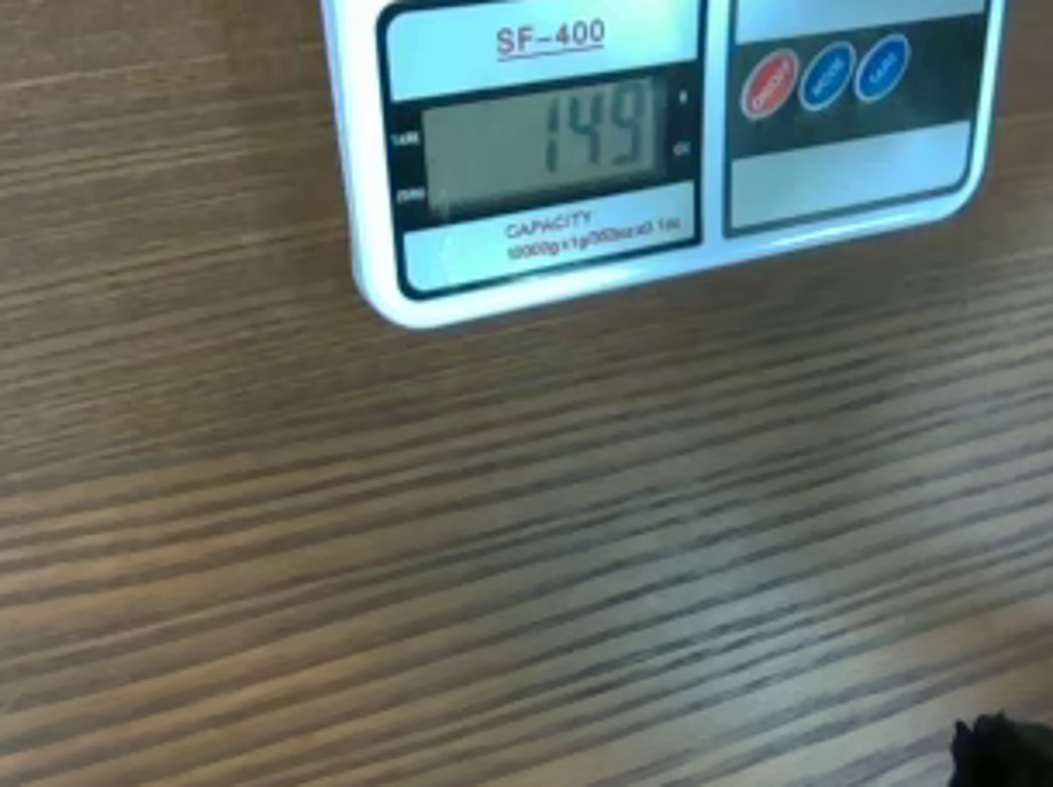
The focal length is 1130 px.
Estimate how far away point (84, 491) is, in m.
0.22
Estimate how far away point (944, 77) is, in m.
0.24
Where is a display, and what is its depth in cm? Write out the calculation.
Location: (550, 143)
Endpoints: (538, 95), (553, 194)
Size in the image = √((553 − 538)² + (194 − 95)²) = 100 px
True size ≈ 1.9 cm
Distance from the camera = focal length × true size / size in the image = 1130 × 1.9 / 100 = 21.5 cm
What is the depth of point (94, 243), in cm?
20.5
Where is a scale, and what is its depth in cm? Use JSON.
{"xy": [664, 8], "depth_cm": 21.3}
